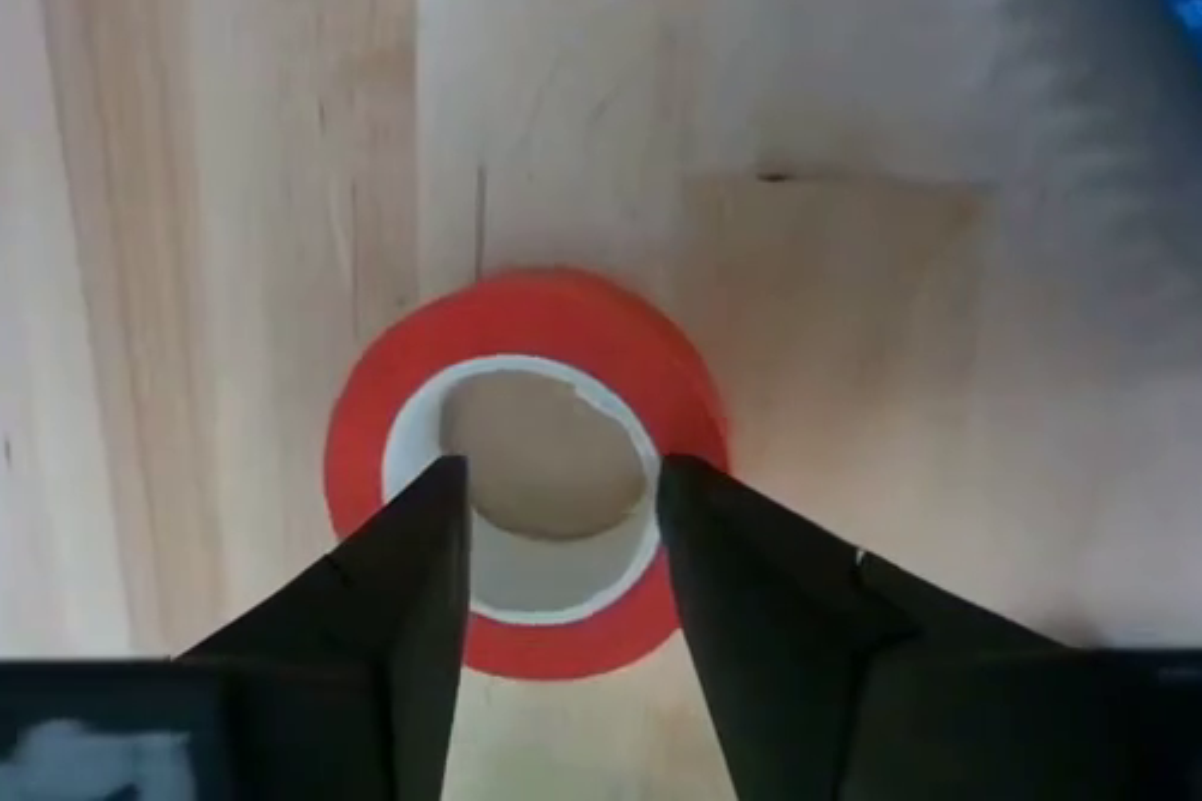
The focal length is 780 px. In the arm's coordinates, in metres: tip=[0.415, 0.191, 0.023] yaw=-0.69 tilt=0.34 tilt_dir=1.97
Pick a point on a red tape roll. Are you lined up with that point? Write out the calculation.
Red tape roll: at (560, 317)
Going straight down, the gripper lands at: (615, 459)
Offset right in the picture ≈ -0.005 m
Offset up in the picture ≈ 0.025 m
Picture right, in the arm's axes = (cos(yaw), sin(yaw)) = (cos(-0.69), sin(-0.69)) = (0.771, -0.637)
Picture up, in the arm's axes = (-sin(yaw), cos(yaw)) = (0.637, 0.771)
Move = offset right · picture right + offset up · picture up = -0.005 · (0.771, -0.637) + 0.025 · (0.637, 0.771) = (0.012, 0.022) m
Target = tip + move = (0.415, 0.191) + (0.012, 0.022) = (0.427, 0.213) m
Length of the move = √(0.012² + 0.022²) = 0.025 m
Lined up (within 0.02 m)? 0.025 ≥ 0.02, so no
